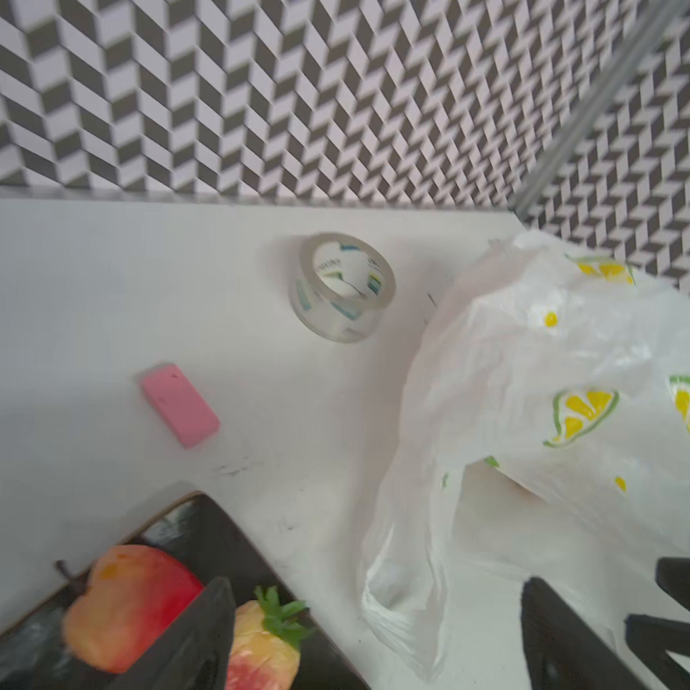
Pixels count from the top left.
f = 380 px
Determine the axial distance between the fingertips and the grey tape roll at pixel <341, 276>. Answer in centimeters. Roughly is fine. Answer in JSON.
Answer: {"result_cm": 38}
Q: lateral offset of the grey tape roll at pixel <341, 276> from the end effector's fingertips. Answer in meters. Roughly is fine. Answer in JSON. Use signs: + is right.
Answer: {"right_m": -0.02}
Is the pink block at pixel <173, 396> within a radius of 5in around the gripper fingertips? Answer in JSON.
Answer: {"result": false}
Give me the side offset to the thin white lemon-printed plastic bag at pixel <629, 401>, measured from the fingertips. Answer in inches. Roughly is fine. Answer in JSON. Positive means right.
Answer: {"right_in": 8}
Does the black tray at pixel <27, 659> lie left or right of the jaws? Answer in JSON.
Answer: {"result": "left"}
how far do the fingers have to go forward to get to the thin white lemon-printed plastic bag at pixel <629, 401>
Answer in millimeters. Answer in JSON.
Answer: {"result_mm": 195}
